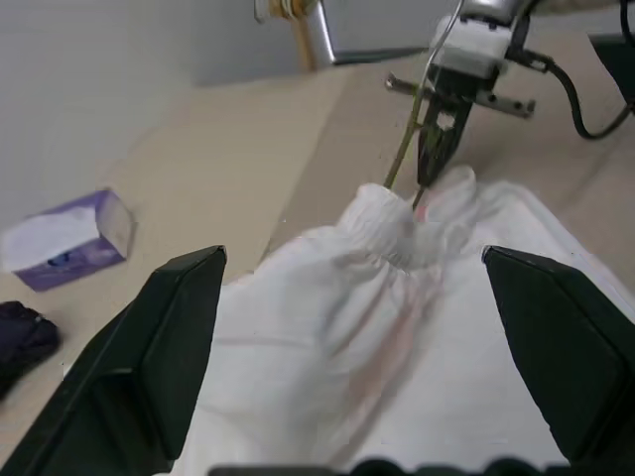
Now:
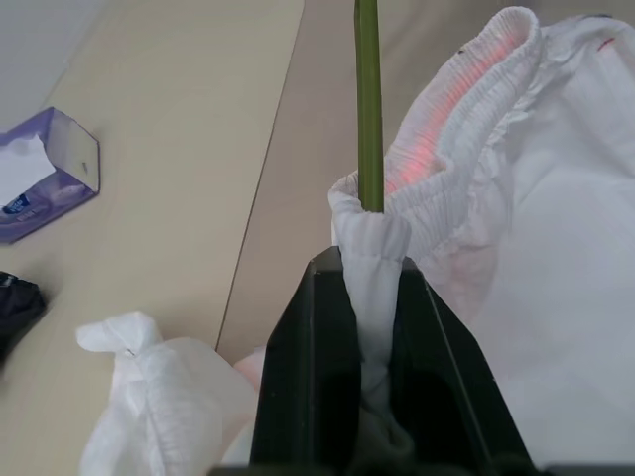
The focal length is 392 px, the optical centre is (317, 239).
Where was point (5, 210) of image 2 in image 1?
[50, 262]
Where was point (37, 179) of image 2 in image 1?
[82, 241]
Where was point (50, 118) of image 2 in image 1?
[103, 196]
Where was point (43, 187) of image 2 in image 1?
[85, 248]
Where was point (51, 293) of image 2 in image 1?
[65, 335]
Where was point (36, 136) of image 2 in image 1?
[91, 207]
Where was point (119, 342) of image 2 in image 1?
hidden
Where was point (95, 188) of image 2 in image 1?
[124, 255]
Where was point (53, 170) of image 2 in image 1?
[97, 235]
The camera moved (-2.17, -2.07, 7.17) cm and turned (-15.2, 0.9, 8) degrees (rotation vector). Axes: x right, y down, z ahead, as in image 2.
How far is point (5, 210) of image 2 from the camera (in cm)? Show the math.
Match in image 1: (50, 262)
Lens distortion: small
With the camera's turn undone = (50, 262) rotated by (15.2, -0.9, -8) degrees = (38, 195)
Disparity in x = 38 − 5 = 33 px
Pixels from centre = 38 − 317 = -279 px
Depth = (focal length × move right − pixels from centre × move ahead) ÷ disparity = (392 × (-2.17) − (-279) × 7.17) ÷ 33 = (-850.64 − (-2000.43)) ÷ 33 = 1149.79 ÷ 33 = 34.8 cm
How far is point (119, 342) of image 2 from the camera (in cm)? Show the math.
Match in image 1: hidden, so can't triangulate
Depth by eye ≈ 22.6 cm
